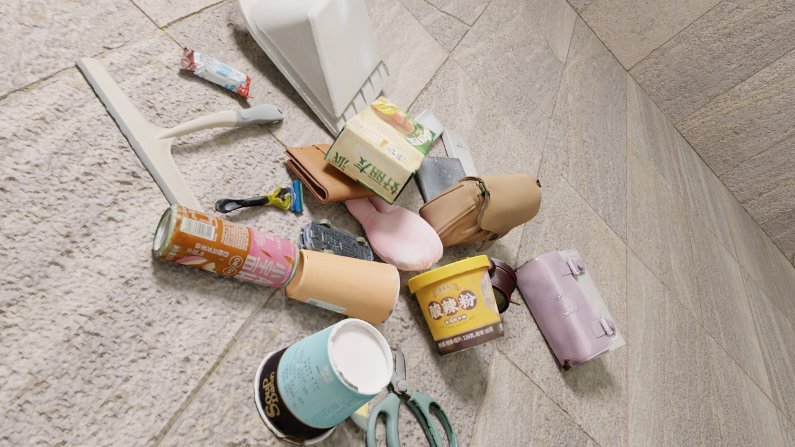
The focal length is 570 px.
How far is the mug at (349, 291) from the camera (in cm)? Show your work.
Endpoints: (297, 268), (397, 299)
True size ≈ 12.8 cm
Apparent size = √((397 - 297)² + (299 - 268)²) = 105 px
Distance from the camera = focal length · true size / apparent size = 570 · 12.8 / 105 = 69.5 cm
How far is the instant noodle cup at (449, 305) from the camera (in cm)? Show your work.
Endpoints: (442, 265), (471, 348)
True size ≈ 12.2 cm
Apparent size = √((471 - 442)² + (348 - 265)²) = 88 px
Distance from the camera = focal length · true size / apparent size = 570 · 12.2 / 88 = 79.0 cm
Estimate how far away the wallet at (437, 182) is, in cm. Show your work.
Endpoints: (418, 187), (460, 160)
True size ≈ 8.9 cm
Apparent size = √((460 - 418)² + (187 - 160)²) = 50 px
Distance from the camera = focal length · true size / apparent size = 570 · 8.9 / 50 = 101.5 cm
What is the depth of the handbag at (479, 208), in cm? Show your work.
Endpoints: (440, 238), (533, 176)
True size ≈ 18.4 cm
Apparent size = √((533 - 440)² + (238 - 176)²) = 112 px
Distance from the camera = focal length · true size / apparent size = 570 · 18.4 / 112 = 93.6 cm
